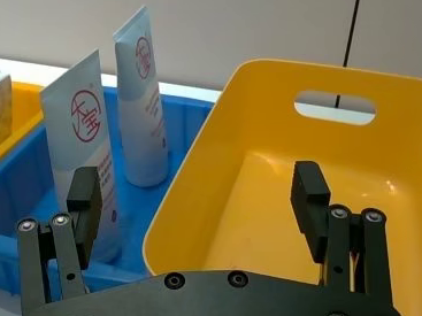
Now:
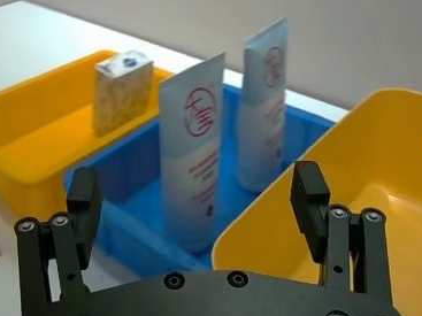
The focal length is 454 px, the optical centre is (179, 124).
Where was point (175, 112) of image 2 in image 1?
[61, 120]
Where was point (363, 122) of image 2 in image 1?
[236, 96]
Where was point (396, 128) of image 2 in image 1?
[262, 96]
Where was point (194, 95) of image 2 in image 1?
[77, 99]
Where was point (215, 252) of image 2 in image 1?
[144, 253]
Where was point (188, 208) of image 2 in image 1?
hidden
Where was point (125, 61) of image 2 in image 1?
out of view
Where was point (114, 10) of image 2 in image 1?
out of view
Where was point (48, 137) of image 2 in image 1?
out of view
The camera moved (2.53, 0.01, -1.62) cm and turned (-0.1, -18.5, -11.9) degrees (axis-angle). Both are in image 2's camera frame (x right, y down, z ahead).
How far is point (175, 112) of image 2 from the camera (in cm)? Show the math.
Same point in image 1: (61, 120)
Lens distortion: small
Without the rotation = (61, 120) rotated by (0.1, 18.5, 11.9) degrees = (212, 111)
Parallax in x = 212 − 175 = 37 px
Pixels from centre = 212 − 179 = 33 px
Depth = (focal length × move right − pixels from centre × move ahead) ÷ parallax = (454 × 2.53 − 33 × (-1.62)) ÷ 37 = (1148.62 − (-53.46)) ÷ 37 = 1202.08 ÷ 37 = 32.5 cm
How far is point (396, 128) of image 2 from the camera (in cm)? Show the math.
Same point in image 1: (262, 96)
Lens distortion: small
Without the rotation = (262, 96) rotated by (0.1, 18.5, 11.9) degrees = (433, 128)
Parallax in x = 433 − 396 = 37 px
Pixels from centre = 433 − 179 = 254 px
Depth = (focal length × move right − pixels from centre × move ahead) ÷ parallax = (454 × 2.53 − 254 × (-1.62)) ÷ 37 = (1148.62 − (-411.48)) ÷ 37 = 1560.1 ÷ 37 = 42.2 cm
